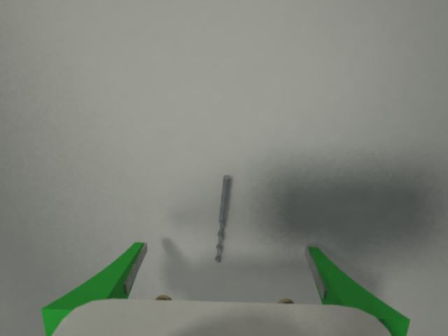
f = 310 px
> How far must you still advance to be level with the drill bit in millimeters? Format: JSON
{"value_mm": 12}
